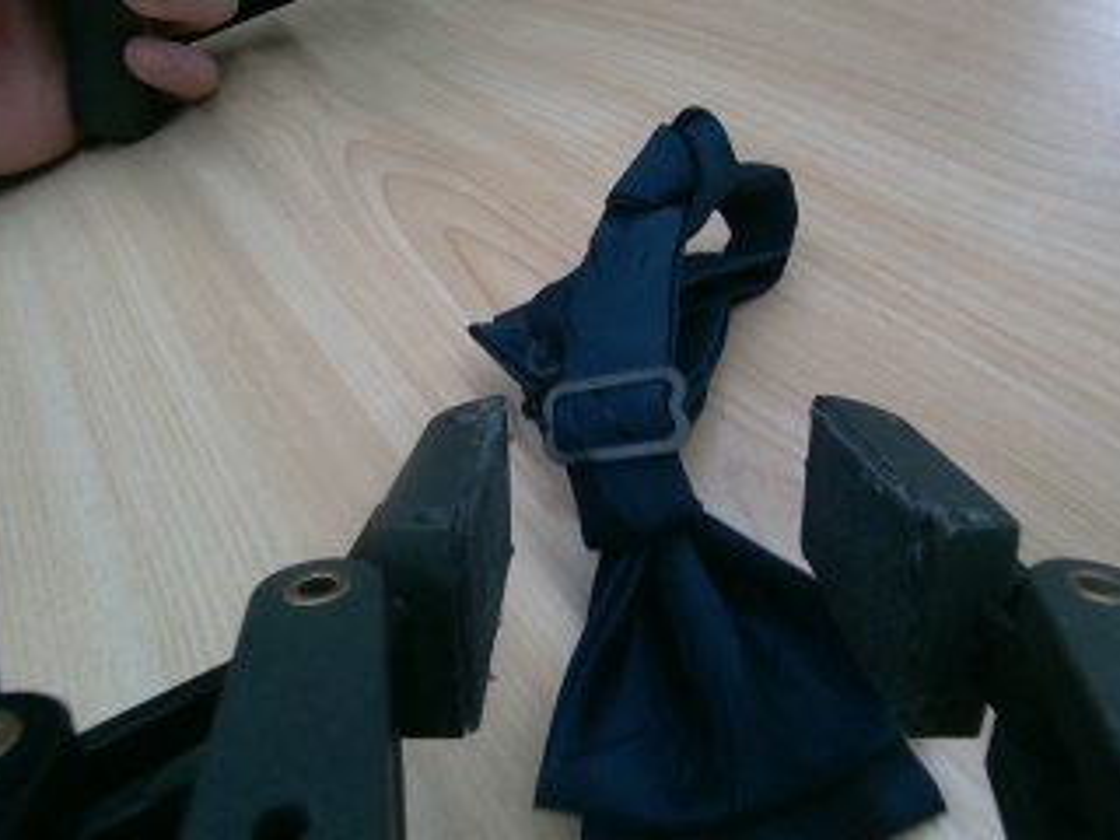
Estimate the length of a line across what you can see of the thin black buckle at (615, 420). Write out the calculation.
Actual size ≈ 1.1 cm
Endpoints: (609, 377), (621, 460)
Apparent size = √((621 − 609)² + (460 − 377)²) = 84 px
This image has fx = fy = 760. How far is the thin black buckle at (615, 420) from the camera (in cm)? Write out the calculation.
Distance = focal length × actual size / apparent size = 760 × 1.1 / 84 = 10.0 cm
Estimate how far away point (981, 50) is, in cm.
22.4
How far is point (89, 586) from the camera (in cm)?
14.5
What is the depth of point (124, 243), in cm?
22.6
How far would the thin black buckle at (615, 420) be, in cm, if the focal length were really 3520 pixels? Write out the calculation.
Distance = focal length × actual size / apparent size = 3520 × 1.1 / 84 = 46.1 cm
